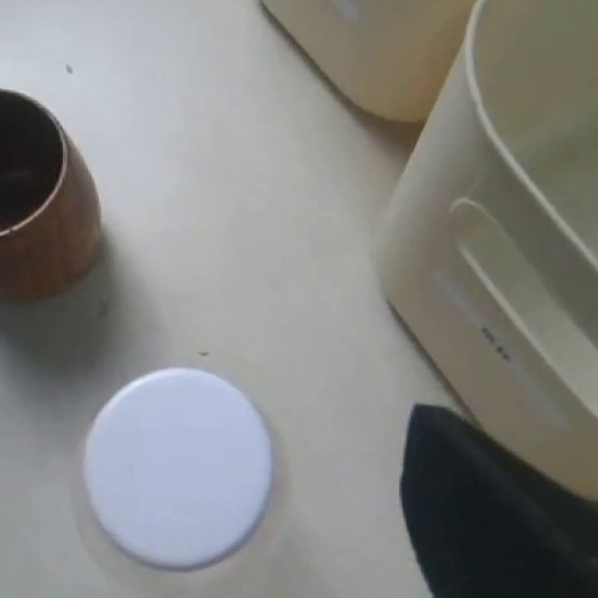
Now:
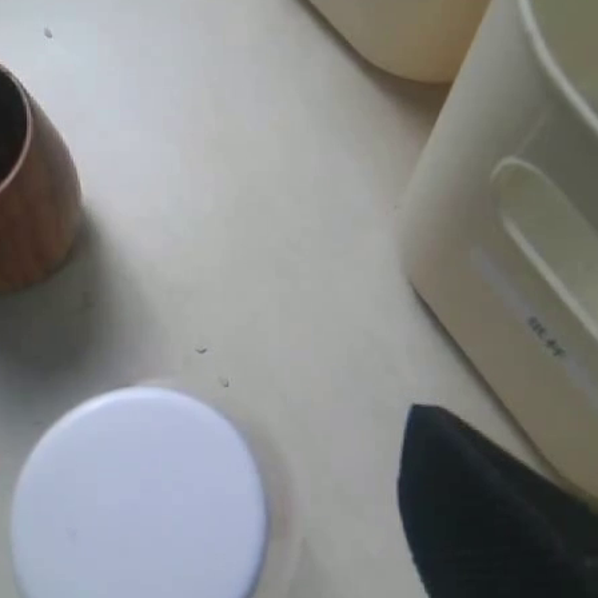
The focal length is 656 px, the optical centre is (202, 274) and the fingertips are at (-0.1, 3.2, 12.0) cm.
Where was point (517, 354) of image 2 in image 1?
[474, 358]
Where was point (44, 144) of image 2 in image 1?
[76, 174]
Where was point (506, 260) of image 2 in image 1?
[463, 281]
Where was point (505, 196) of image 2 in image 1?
[460, 229]
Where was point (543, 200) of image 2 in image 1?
[490, 234]
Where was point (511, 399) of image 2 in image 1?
[471, 398]
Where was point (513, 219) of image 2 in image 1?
[467, 247]
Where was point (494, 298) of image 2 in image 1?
[454, 311]
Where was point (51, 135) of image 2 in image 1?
[81, 165]
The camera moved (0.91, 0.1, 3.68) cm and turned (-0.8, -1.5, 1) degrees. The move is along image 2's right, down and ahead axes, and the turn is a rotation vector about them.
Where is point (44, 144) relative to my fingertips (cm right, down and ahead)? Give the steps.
Same point in image 1: (76, 174)
Lens distortion: small
Without the rotation = (76, 174) rotated by (0.8, 1.5, -1) degrees = (92, 167)
Shift in x = 92 − 44 = 48 px
Pixels from centre = 92 − 202 = -110 px
Depth = (focal length × move right − pixels from centre × move ahead) / shift = (656 × 0.91 − (-110) × 3.68) / 48 = (596.96 − (-404.8)) / 48 = 1001.76 / 48 = 20.9 cm
Right of the camera = (x − centre x) × depth / focal length = (44 − 202) × 20.9 / 656 = -5.0 cm
Down from the camera = (y − centre y) × depth / focal length = (144 − 274) × 20.9 / 656 = -4.1 cm
Offset = (right, down, depth) − fingertips = (-5.0, -4.1, 20.9) − (-0.1, 3.2, 12.0) = (-4.9, -7.3, 8.9) cm
Is that point where the fingertips would close? no
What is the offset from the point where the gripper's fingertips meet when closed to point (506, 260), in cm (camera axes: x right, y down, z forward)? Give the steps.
Same point in image 1: (463, 281)
Lens distortion: small
Without the rotation = (463, 281) rotated by (0.8, 1.5, -1) degrees = (483, 267)
Shift in x = 483 − 506 = -23 px
Pixels from centre = 483 − 202 = 281 px
Depth = (focal length × move right − pixels from centre × move ahead) / shift = (656 × 0.91 − 281 × 3.68) / (-23) = (596.96 − 1034.08) / (-23) = -437.12 / (-23) = 19.0 cm
Right of the camera = (x − centre x) × depth / focal length = (506 − 202) × 19.0 / 656 = 8.8 cm
Down from the camera = (y − centre y) × depth / focal length = (260 − 274) × 19.0 / 656 = -0.4 cm
Offset = (right, down, depth) − fingertips = (8.8, -0.4, 19.0) − (-0.1, 3.2, 12.0) = (8.9, -3.6, 7.0) cm
Is that point where the fingertips would close? no
